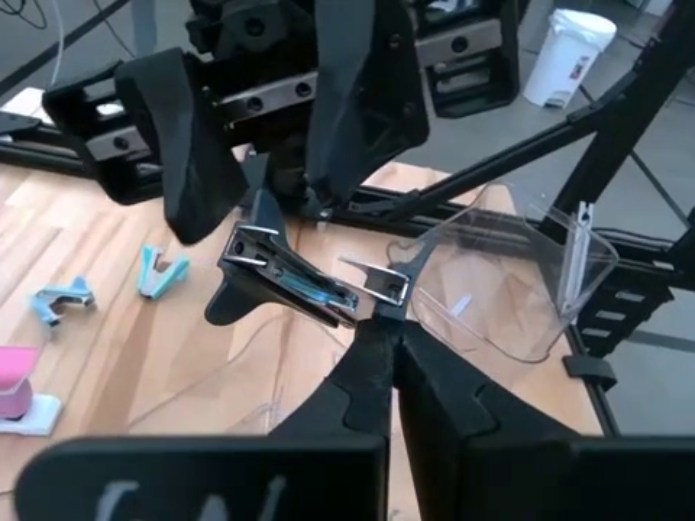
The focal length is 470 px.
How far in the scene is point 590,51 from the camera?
323.2 centimetres

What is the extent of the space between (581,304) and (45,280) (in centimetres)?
55.4

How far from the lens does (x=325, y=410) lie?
0.213ft

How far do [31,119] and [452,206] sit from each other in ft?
1.839

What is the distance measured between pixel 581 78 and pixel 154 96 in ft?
12.812

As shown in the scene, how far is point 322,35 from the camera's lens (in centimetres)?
15.0

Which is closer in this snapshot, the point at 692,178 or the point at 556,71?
the point at 692,178

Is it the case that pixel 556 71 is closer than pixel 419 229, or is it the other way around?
pixel 419 229

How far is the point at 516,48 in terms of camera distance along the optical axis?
17.5 cm

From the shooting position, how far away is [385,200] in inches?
25.24

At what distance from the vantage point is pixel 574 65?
3.299 metres

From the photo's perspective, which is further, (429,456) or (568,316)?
(568,316)

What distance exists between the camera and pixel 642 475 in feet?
0.116

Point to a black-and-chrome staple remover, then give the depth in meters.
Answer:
[298, 282], 0.126 meters

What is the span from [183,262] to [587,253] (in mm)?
466

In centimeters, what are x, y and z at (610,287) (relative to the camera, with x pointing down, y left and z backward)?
(3.9, -38.0, -66.8)

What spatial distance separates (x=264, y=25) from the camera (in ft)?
0.586

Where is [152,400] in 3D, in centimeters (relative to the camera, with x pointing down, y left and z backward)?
(11.8, 16.3, -39.3)
